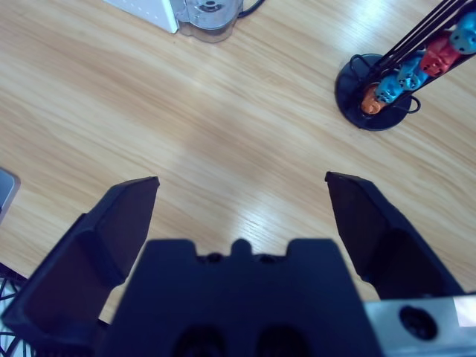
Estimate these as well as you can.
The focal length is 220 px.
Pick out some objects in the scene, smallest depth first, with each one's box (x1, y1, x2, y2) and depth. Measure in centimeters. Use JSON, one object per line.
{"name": "red bear figurine", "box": [420, 30, 461, 77], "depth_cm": 18.0}
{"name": "clear plastic device", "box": [171, 0, 243, 42], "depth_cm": 27.1}
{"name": "orange bear figurine", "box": [361, 83, 387, 115], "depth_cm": 27.5}
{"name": "black metal capsule holder", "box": [335, 0, 476, 131], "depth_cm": 30.8}

